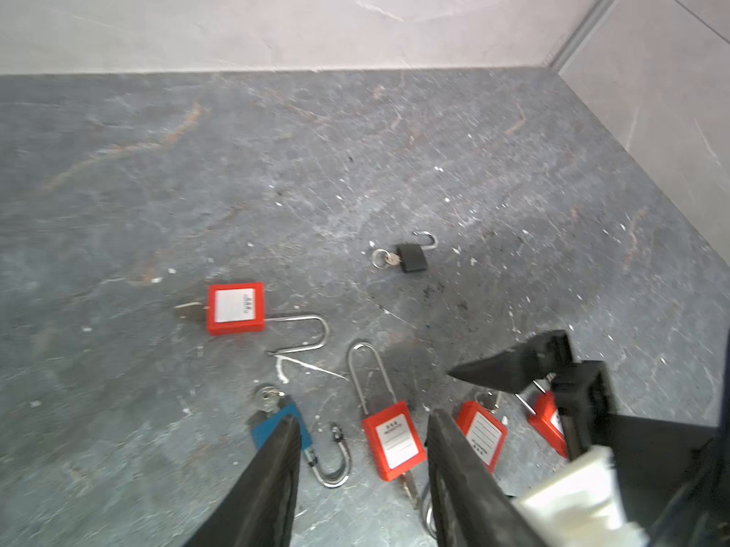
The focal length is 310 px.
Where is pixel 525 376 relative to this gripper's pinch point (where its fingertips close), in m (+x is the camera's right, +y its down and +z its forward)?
(0.100, 0.013, 0.097)

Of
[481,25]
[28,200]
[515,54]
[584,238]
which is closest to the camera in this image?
[28,200]

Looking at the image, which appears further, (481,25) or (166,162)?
(481,25)

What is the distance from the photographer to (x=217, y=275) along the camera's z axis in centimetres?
29.6

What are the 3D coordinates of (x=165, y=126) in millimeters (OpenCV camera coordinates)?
(-230, -159, 347)

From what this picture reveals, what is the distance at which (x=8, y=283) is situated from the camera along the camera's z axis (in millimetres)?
249

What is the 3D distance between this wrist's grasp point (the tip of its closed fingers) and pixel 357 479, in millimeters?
196

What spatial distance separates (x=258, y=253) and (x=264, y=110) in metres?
0.202

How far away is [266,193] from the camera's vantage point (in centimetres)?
34.7

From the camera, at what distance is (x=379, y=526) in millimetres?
250

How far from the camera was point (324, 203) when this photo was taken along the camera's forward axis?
36.3 centimetres

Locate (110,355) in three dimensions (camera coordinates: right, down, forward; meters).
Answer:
(-0.204, 0.061, 0.248)

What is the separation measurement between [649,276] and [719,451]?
1.428 ft

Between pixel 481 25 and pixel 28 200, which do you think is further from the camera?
pixel 481 25

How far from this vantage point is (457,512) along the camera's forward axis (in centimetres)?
6.4

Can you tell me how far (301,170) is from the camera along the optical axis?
0.374 m

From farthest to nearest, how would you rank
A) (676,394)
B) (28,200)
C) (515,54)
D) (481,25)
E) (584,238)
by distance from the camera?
(515,54)
(481,25)
(584,238)
(676,394)
(28,200)

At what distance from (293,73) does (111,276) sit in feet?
1.148

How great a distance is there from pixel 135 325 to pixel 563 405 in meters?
0.317

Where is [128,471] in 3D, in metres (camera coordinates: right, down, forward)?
(-0.168, 0.131, 0.224)

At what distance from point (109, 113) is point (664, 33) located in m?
0.925

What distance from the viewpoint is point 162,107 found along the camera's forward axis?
0.357 m

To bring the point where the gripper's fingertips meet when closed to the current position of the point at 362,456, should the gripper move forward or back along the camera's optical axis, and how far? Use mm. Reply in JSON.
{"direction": "forward", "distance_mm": 170}

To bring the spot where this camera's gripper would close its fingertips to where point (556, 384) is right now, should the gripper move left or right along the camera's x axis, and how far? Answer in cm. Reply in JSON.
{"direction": "right", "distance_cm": 11.3}

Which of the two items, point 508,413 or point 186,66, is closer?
point 508,413

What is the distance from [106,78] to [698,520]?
0.591 metres

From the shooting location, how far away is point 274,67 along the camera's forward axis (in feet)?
1.455
